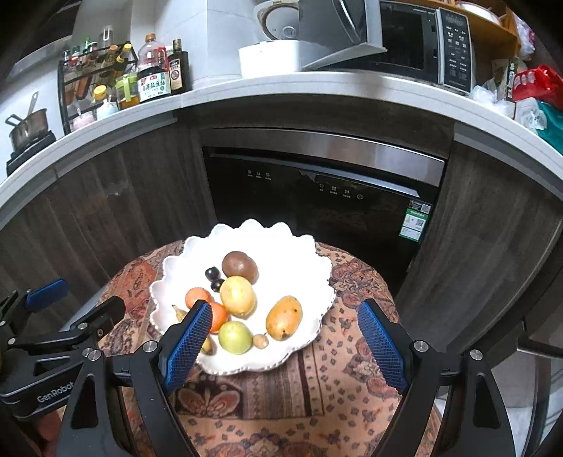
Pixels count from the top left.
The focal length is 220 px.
Looking at the mango seen at (283, 317) and the dark dishwasher seen at (316, 204), what sits nearer the lens is the mango.
From where the picture was taken, the spot at pixel (463, 242) is about 32.2 cm away.
Of the spot at pixel (112, 141) and the spot at pixel (259, 362), the more distant from the viewpoint is the spot at pixel (112, 141).
distance from the spot at pixel (463, 242) to the mango seen at (283, 317) is roughly 37.6 cm
The camera is separated from the spot at pixel (361, 97) by 27.3 cm.
Looking through the camera, the spot at pixel (383, 294) is about 35.0 cm away.
The camera is separated from the spot at pixel (436, 111) by 21.5 cm.
From the viewpoint of this photo, the spot at pixel (271, 307) is 34.0 cm away.
